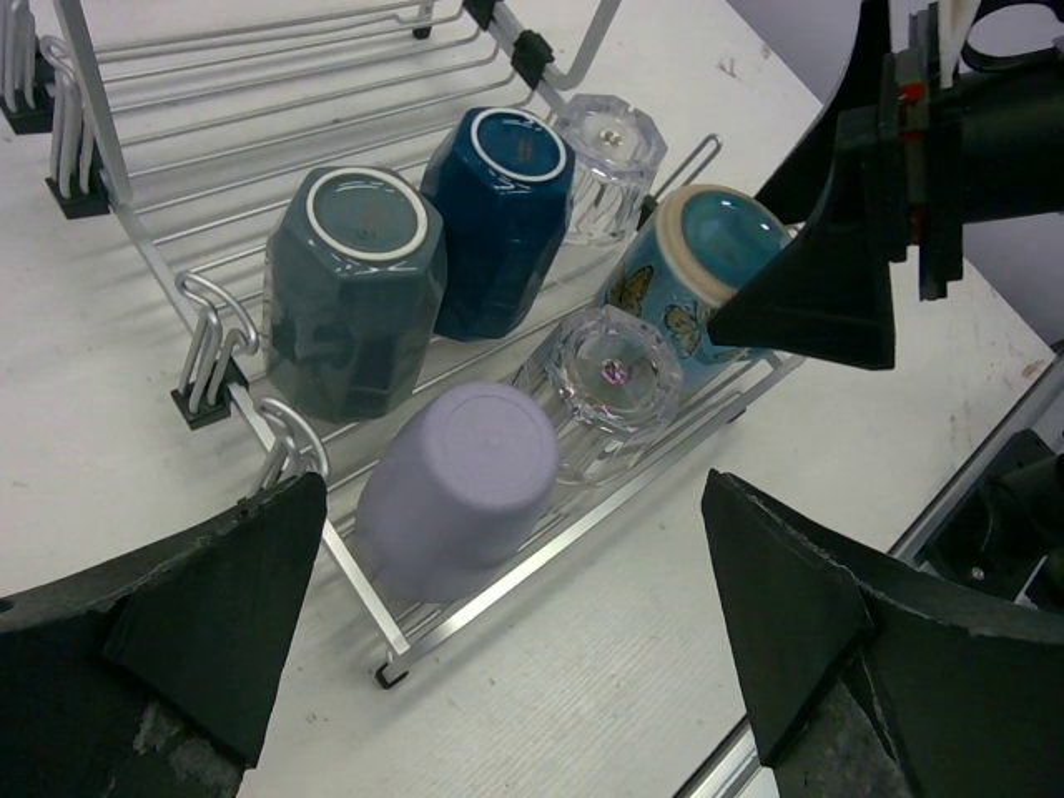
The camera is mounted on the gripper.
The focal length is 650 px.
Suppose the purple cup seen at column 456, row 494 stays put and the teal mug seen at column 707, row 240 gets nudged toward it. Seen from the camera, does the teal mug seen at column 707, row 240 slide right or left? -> left
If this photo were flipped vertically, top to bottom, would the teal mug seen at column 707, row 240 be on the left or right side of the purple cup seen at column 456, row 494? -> right
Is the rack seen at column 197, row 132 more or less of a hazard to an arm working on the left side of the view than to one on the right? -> more
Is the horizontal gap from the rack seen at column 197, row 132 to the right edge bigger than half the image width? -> yes
